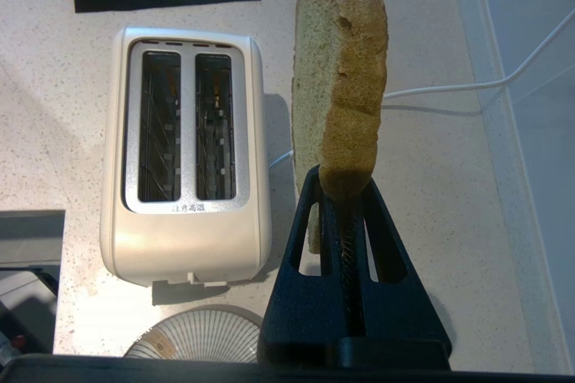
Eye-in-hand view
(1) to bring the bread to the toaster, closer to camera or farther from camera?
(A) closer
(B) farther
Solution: B
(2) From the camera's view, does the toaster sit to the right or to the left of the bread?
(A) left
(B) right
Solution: A
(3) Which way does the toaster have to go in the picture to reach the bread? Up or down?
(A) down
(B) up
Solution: B
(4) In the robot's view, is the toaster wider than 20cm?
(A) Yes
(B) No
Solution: B
